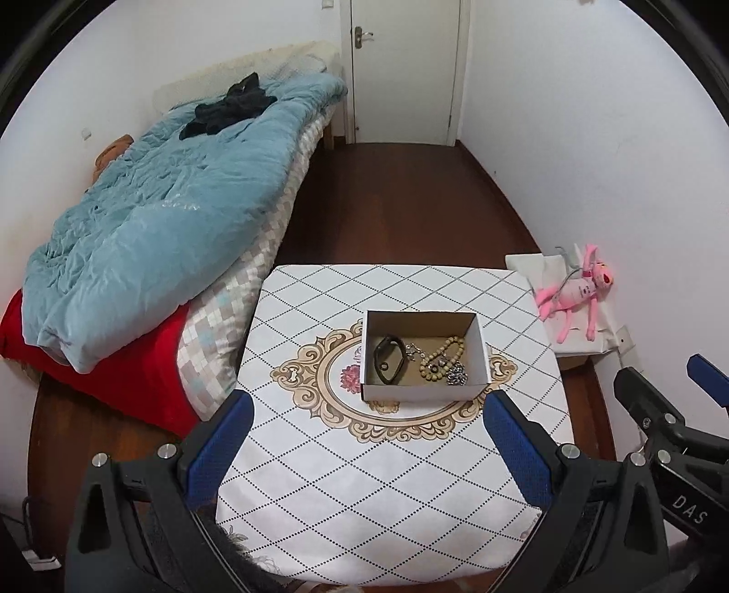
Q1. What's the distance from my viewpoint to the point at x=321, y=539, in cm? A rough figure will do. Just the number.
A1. 28

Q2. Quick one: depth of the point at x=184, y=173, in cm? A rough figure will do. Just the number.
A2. 70

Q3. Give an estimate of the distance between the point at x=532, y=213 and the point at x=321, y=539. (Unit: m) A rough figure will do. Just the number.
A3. 1.46

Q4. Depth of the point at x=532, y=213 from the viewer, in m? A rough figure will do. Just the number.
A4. 1.15

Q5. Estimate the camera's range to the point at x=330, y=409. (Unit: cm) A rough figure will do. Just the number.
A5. 40

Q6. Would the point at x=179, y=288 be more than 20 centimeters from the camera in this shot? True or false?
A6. True.

